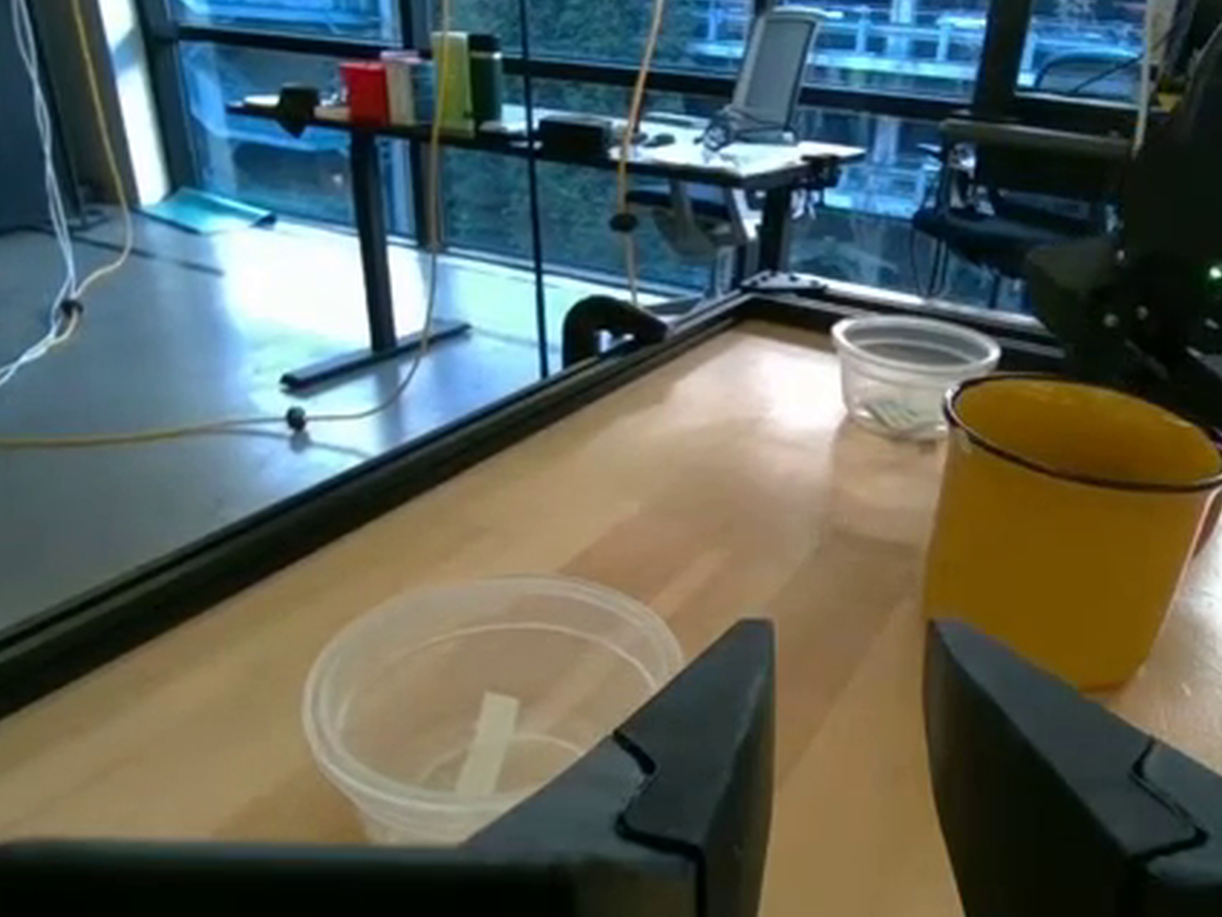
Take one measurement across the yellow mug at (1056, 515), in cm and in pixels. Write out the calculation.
Actual size: about 9.6 cm
Opposite edges: (945, 462), (1179, 574)
Apparent size = sqrt((1179 - 945)^2 + (574 - 462)^2) = 259 px
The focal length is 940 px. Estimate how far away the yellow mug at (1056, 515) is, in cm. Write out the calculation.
Depth = focal length * actual size / apparent size = 940 * 9.6 / 259 = 34.8 cm
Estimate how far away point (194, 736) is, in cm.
30.9
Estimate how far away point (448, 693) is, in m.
0.313
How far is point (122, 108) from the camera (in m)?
4.002
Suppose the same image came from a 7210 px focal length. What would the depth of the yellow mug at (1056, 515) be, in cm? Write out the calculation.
Depth = focal length * actual size / apparent size = 7210 * 9.6 / 259 = 267.2 cm
